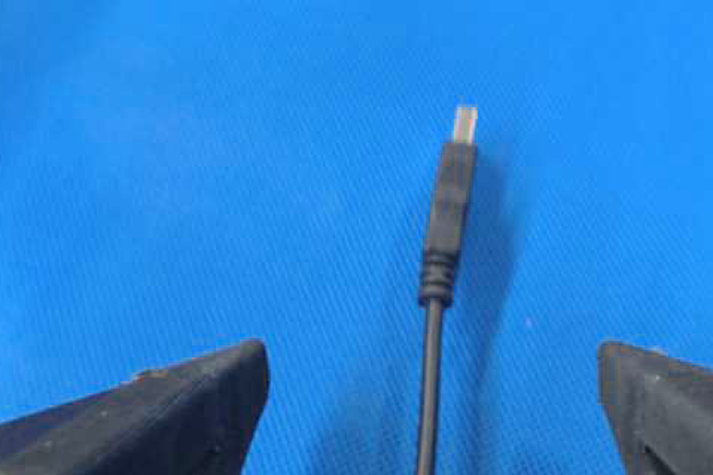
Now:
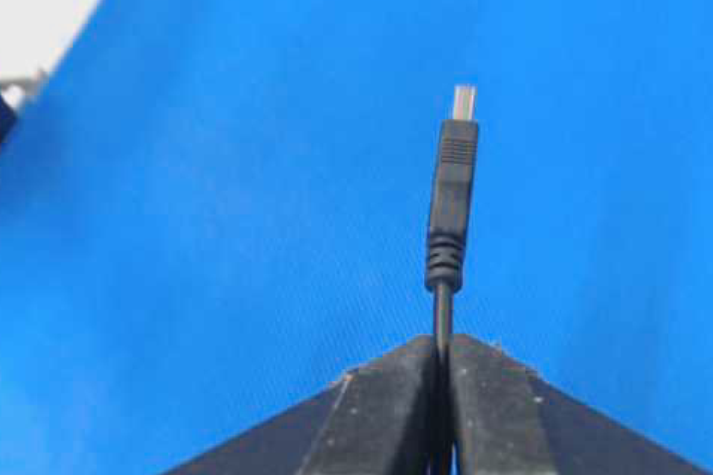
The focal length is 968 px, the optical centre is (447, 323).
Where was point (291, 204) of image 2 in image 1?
[228, 106]
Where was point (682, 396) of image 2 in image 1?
[702, 323]
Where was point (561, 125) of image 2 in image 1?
[550, 20]
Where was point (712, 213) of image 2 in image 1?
out of view
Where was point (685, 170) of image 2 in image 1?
[697, 68]
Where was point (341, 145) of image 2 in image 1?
[290, 41]
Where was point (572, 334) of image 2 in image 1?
[567, 251]
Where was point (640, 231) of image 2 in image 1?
[646, 135]
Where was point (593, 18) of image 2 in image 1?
out of view
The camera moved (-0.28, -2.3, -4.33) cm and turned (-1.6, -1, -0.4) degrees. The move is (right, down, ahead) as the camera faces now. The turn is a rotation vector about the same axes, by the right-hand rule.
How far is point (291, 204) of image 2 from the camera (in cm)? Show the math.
In image 1: (228, 106)
Lens distortion: small
Corrected for the turn = (228, 106) rotated by (1.6, 1, 0.4) degrees = (246, 77)
Disparity in y = 77 - 204 = -127 px
Pixels from centre = 77 - 323 = -246 px
Depth = (focal length × move down - pixels from centre × move ahead) / disparity = (968 × (-2.3) - (-246) × (-4.33)) / (-127) = (-2226.4 - 1065.18) / (-127) = -3291.58 / (-127) = 25.9 cm
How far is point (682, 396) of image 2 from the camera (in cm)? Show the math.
In image 1: (702, 323)
Lens distortion: small
Corrected for the turn = (702, 323) rotated by (1.6, 1, 0.4) degrees = (720, 298)
Disparity in y = 298 - 396 = -98 px
Pixels from centre = 298 - 323 = -25 px
Depth = (focal length × move down - pixels from centre × move ahead) / disparity = (968 × (-2.3) - (-25) × (-4.33)) / (-98) = (-2226.4 - 108.25) / (-98) = -2334.65 / (-98) = 23.8 cm
